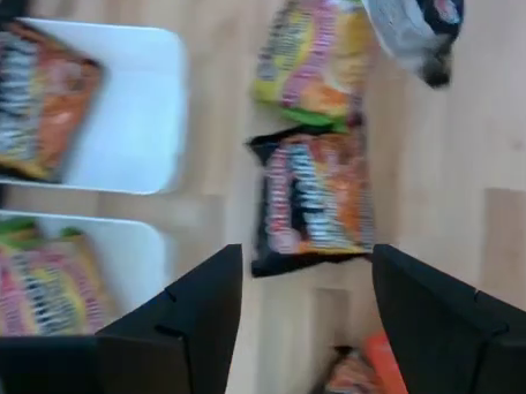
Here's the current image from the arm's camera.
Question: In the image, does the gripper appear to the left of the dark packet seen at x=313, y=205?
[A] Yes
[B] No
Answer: [A] Yes

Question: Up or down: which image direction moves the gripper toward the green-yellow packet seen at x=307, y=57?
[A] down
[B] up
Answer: [B] up

